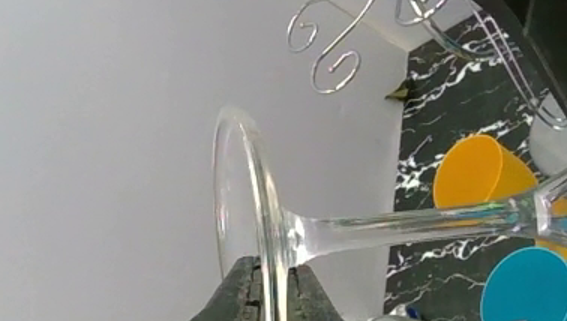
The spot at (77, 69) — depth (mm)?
~730 mm

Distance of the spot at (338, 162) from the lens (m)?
~0.923 m

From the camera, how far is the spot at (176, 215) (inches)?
~29.4 in

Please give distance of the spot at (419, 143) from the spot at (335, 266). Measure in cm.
~23.3 cm

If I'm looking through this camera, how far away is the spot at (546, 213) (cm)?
~17.5 cm

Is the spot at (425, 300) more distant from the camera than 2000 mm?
no

